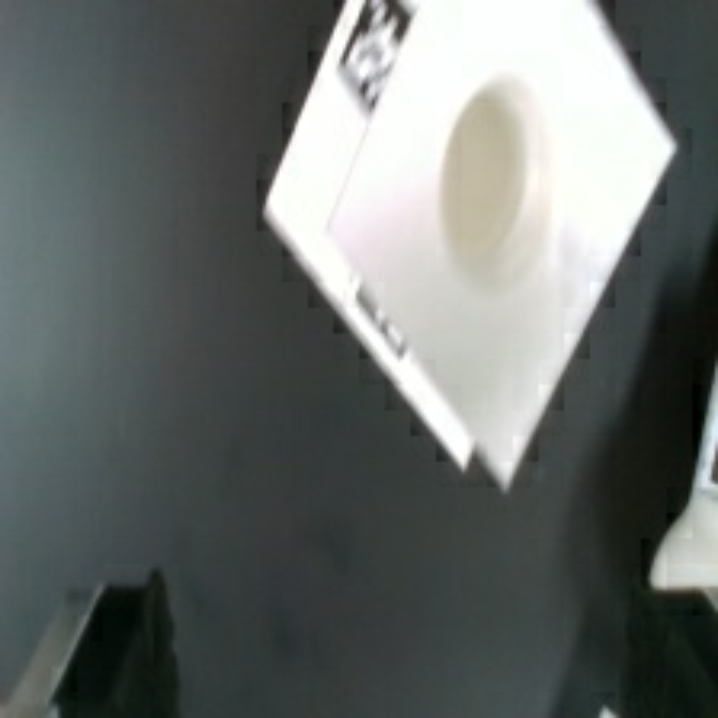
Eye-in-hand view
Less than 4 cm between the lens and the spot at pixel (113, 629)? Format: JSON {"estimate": false}
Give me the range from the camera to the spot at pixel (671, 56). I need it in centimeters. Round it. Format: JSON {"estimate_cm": 17}
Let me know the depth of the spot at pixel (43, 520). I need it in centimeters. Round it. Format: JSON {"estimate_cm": 19}
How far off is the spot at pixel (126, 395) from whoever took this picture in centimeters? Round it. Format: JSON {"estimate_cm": 18}
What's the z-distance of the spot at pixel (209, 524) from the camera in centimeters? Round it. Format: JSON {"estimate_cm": 19}
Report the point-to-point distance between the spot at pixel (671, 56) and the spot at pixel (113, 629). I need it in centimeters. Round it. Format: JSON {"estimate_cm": 19}
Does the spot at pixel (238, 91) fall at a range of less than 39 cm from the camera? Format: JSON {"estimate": true}
